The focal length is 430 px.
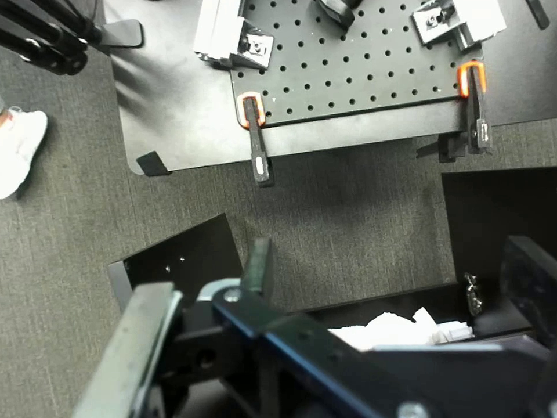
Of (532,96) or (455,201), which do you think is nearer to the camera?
(532,96)

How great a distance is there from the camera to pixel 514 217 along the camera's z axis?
0.820 meters

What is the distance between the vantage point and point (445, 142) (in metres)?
0.640

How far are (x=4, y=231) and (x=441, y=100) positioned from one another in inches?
51.40

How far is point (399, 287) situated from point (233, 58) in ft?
3.285

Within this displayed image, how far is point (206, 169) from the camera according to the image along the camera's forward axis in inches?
52.24

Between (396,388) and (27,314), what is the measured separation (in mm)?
1510

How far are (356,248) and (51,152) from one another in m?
0.957

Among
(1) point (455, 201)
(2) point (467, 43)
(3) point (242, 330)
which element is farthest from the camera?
(1) point (455, 201)

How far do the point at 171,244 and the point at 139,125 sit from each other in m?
0.210

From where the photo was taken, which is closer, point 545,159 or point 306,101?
point 306,101

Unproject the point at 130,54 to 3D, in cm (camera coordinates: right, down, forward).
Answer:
(-18.5, -19.4, 55.3)

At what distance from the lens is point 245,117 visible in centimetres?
53.2

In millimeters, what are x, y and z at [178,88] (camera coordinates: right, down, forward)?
(-126, -152, 551)

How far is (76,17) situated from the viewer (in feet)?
1.615

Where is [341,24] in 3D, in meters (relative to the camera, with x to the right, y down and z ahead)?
(0.078, -0.229, 0.522)

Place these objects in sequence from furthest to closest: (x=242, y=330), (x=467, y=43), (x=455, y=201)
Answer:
(x=455, y=201)
(x=467, y=43)
(x=242, y=330)

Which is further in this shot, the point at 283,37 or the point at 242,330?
the point at 283,37

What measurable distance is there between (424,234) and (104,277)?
0.994 meters

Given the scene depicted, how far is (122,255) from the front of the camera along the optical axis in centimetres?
133.1

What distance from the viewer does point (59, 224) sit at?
133.0 cm

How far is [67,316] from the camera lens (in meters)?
1.340

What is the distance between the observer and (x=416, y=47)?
53.7 centimetres
